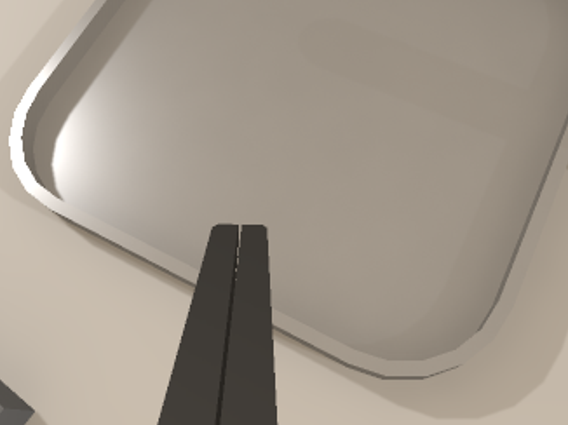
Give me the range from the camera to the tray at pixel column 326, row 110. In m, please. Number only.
0.229

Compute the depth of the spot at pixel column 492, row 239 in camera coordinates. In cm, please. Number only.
20.7

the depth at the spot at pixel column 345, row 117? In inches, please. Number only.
9.0

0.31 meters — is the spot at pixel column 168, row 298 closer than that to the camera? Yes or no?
yes

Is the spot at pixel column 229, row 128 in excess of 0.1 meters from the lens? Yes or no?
yes

